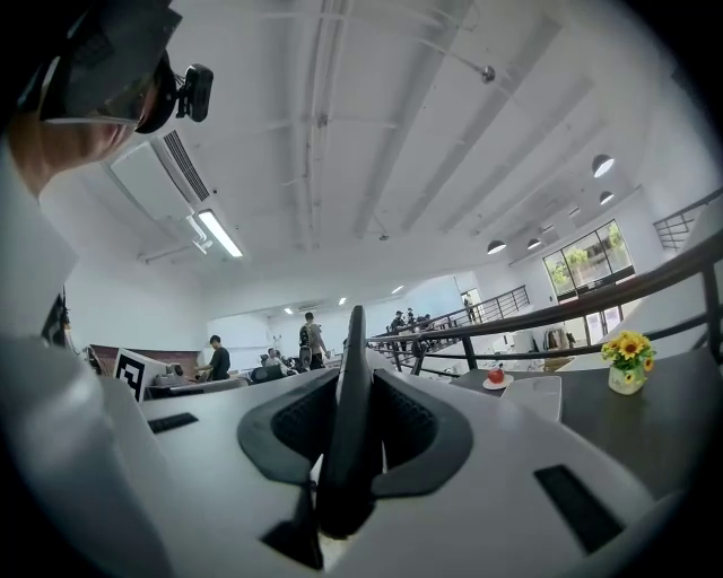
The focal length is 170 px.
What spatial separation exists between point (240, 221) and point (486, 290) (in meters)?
7.717

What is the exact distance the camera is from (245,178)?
6.726 feet

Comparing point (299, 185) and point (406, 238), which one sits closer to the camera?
point (299, 185)

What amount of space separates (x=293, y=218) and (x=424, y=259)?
3.996m

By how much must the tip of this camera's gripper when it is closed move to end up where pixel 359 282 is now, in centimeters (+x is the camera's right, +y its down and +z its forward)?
(2.3, -17.3, 447.4)

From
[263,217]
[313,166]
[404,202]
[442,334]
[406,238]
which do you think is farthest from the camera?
[406,238]

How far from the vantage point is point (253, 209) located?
2649 millimetres

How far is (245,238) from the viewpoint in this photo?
3.237 m

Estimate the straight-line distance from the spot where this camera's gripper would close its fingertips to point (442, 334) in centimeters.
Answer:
154.1

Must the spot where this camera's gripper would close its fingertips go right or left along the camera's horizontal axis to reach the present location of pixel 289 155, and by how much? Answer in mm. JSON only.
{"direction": "left", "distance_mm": 984}

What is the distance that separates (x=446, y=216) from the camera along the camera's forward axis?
4.692 m

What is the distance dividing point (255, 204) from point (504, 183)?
5.887m

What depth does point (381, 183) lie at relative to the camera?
9.786 ft

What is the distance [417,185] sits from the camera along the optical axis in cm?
343.4

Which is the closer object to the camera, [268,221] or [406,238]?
[268,221]

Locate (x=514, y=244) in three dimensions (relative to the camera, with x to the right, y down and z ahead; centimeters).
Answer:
(721.2, -199.3, 615.5)

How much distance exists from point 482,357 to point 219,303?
5067mm

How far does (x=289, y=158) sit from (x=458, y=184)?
3.783 meters

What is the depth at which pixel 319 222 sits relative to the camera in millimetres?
3411

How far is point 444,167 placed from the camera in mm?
2984

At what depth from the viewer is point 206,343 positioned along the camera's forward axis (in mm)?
3113

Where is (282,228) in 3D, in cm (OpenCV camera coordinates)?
(-164.6, -127.0, 339.3)

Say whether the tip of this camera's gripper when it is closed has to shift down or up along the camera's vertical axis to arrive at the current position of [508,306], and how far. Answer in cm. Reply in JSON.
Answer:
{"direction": "down", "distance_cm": 73.8}

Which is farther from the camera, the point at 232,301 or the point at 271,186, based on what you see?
the point at 232,301

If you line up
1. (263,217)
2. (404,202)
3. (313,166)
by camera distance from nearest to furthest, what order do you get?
(313,166)
(263,217)
(404,202)

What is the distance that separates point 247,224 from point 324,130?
2265 millimetres

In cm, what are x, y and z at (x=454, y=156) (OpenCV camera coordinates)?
(194.8, -267.6, 269.4)
